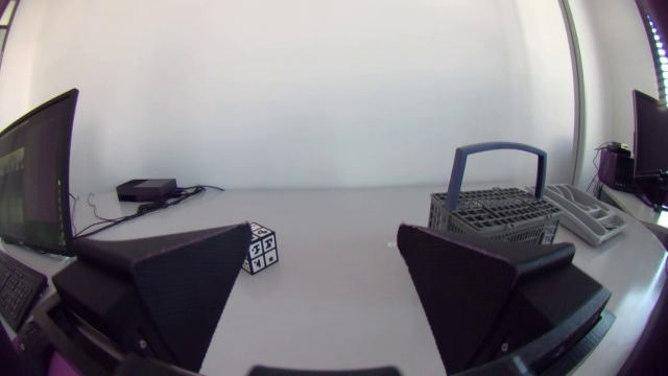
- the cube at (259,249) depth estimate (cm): 35.4
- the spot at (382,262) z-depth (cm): 38.0
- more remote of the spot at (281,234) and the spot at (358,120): spot at (358,120)
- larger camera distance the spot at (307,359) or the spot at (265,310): spot at (265,310)
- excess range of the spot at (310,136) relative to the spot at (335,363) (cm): 58.9
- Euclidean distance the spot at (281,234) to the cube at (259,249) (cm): 13.8
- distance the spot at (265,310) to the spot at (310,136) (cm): 59.1
